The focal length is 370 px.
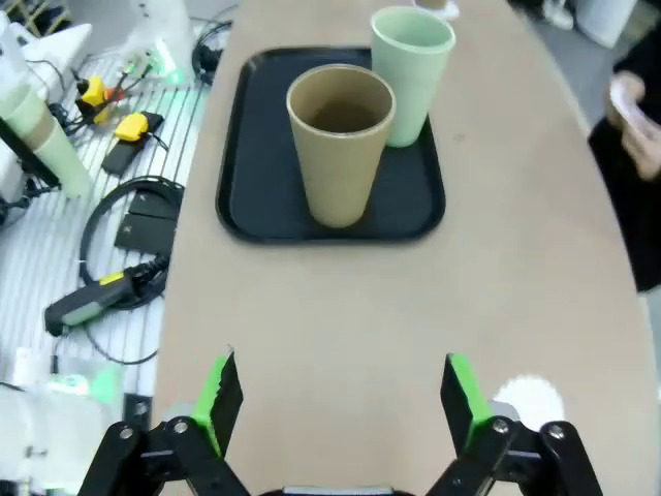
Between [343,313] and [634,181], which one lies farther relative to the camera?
[634,181]

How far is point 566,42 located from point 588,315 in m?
2.703

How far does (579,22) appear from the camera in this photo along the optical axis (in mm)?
2097

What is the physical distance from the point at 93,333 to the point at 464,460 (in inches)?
23.52

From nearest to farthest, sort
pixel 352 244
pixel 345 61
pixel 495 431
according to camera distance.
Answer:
1. pixel 495 431
2. pixel 352 244
3. pixel 345 61

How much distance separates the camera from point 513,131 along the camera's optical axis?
48.3cm

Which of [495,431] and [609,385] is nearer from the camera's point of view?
[495,431]

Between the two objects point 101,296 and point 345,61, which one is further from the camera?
point 345,61

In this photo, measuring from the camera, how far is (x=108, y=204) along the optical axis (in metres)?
0.590

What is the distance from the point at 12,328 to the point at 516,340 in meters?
0.788

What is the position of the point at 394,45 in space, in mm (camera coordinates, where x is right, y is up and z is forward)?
(59, 206, 315)

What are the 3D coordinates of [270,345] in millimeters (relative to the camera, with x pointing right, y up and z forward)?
(-61, -83, 363)

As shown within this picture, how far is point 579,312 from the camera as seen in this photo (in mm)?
379

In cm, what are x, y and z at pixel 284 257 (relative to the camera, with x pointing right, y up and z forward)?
(-5.1, 0.4, 40.1)

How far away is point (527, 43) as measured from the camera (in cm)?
58.5

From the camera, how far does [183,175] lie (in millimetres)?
622

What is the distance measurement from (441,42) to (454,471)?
0.401 metres

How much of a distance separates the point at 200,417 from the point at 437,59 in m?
0.363

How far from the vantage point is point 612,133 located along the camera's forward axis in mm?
530

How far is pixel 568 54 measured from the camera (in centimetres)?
194.5

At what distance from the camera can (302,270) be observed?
395 millimetres

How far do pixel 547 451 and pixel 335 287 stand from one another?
12.50 inches

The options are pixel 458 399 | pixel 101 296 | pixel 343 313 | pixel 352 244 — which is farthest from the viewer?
pixel 101 296
